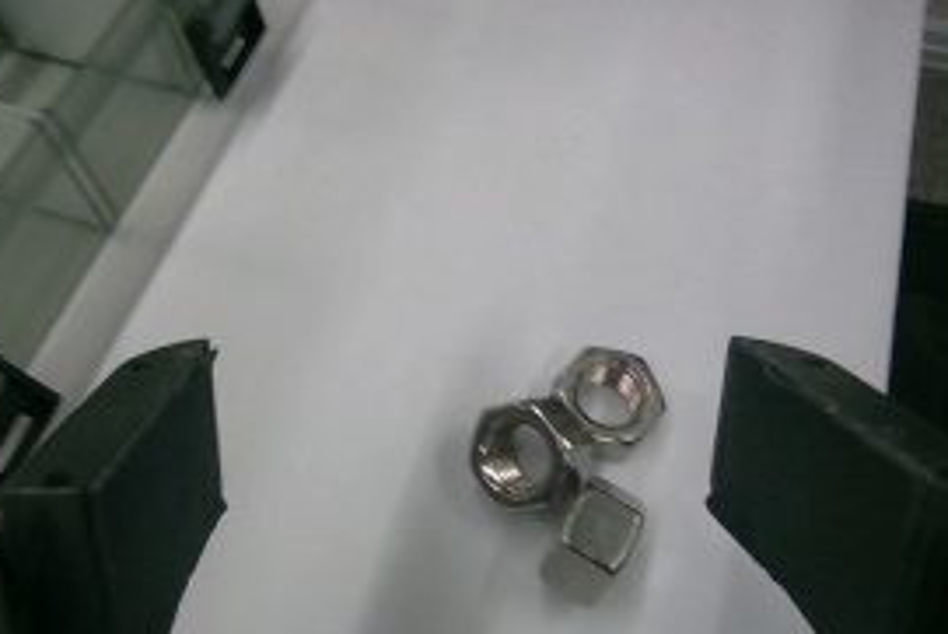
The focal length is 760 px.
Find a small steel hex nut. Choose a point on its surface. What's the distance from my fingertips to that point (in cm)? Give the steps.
Where the fingertips would meet: at (478, 377), depth: about 11.2 cm
Small steel hex nut: at (603, 369), depth: about 16.0 cm
Forward = object depth - fingertip depth = 16.0 - 11.2 = 4.8 cm
Right of the fingertips: about 3.1 cm
Down from the fingertips: about 0.1 cm
Total distance = sqrt(forward^2 + right^2 + down^2) = sqrt(4.8^2 + 3.1^2 + 0.1^2) = 5.7 cm
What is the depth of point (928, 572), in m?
0.068
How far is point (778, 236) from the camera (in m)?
0.183
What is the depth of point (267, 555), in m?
0.154
